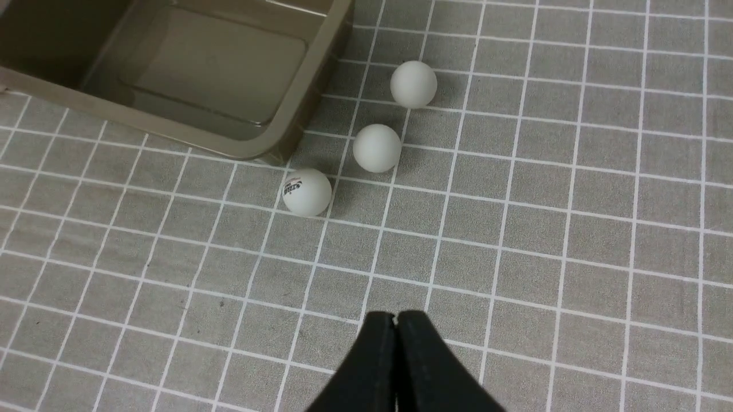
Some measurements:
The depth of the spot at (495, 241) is 41.9 cm.
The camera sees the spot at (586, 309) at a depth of 39.2 cm.
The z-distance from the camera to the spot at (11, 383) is 43.1 cm.
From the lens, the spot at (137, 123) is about 38.9 cm away.
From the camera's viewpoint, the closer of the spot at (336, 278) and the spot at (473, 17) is the spot at (336, 278).
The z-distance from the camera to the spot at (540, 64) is 46.8 cm.
